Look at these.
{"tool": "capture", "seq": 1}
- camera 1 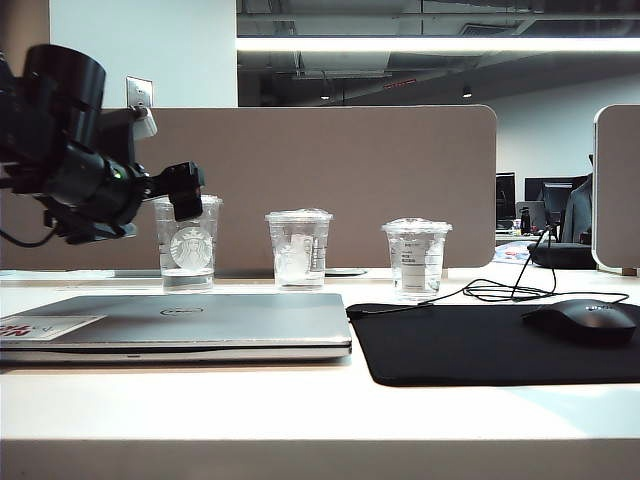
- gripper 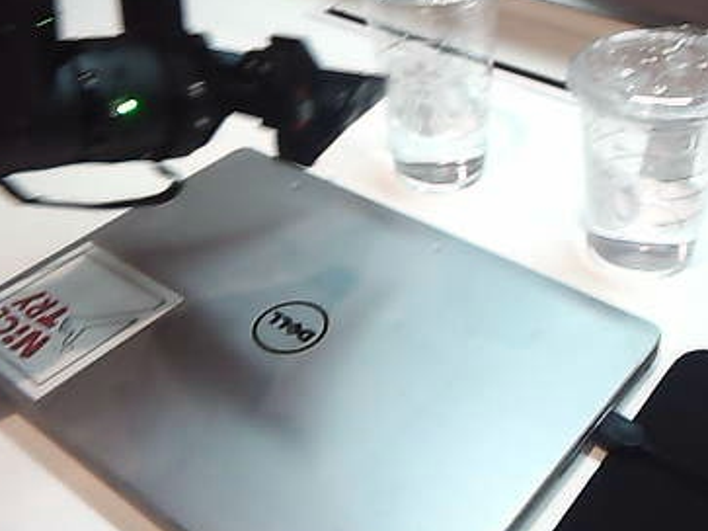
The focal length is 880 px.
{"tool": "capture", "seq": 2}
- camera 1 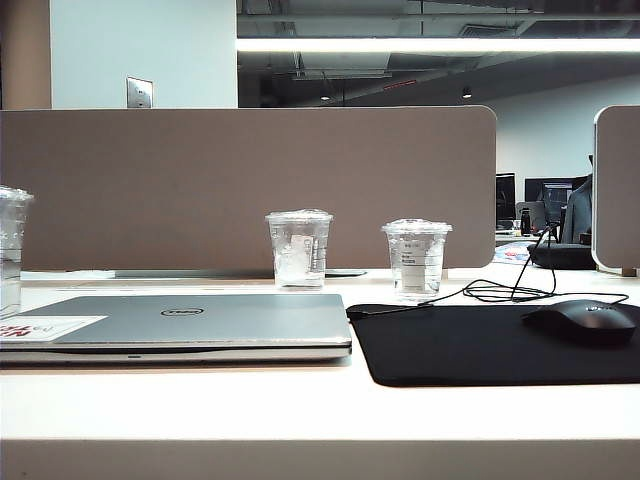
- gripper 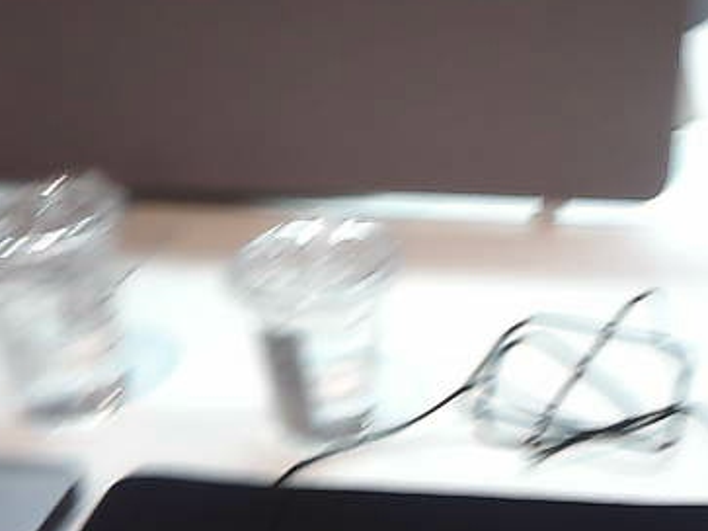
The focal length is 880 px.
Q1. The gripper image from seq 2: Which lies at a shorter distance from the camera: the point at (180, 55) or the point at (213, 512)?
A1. point at (213, 512)

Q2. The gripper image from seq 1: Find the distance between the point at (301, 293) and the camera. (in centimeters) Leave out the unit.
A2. 49.8

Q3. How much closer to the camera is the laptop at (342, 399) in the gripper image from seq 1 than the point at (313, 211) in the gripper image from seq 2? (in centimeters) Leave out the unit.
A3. 38.3

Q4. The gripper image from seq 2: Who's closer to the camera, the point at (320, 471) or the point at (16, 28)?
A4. point at (320, 471)

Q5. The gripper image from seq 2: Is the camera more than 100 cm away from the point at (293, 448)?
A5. No.

